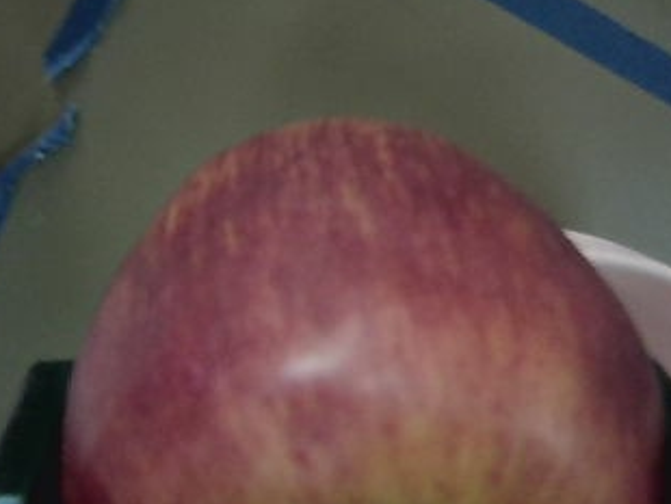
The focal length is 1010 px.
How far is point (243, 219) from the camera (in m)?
0.120
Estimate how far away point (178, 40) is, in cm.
21.7
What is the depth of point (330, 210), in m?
0.118
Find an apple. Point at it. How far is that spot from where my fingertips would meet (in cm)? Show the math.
Where the fingertips would meet: pixel (339, 406), depth: about 15.9 cm
Apple: pixel (362, 446), depth: about 9.9 cm
Forward = object depth - fingertip depth = 9.9 - 15.9 = -6.0 cm
Right of the fingertips: about -0.2 cm
Down from the fingertips: about -1.1 cm
Total distance = sqrt(forward^2 + right^2 + down^2) = sqrt((-6.0)^2 + (-0.2)^2 + (-1.1)^2) = 6.1 cm
